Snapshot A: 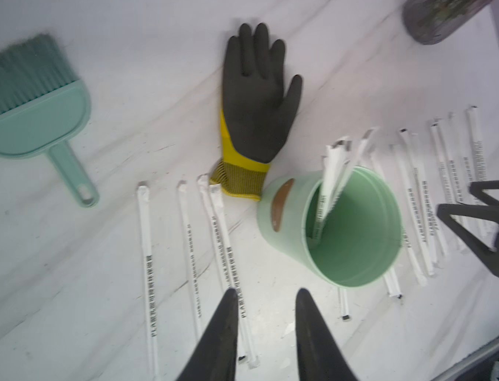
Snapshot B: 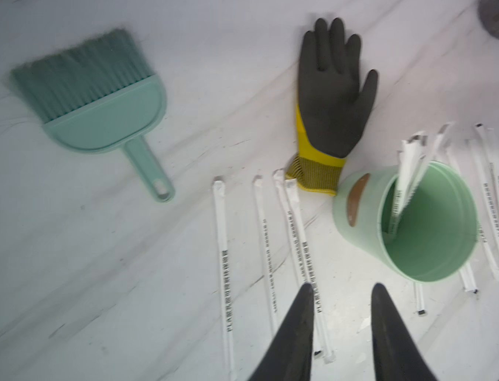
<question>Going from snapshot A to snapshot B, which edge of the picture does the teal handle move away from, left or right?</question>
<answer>left</answer>
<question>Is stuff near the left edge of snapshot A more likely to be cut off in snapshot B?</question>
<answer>no</answer>
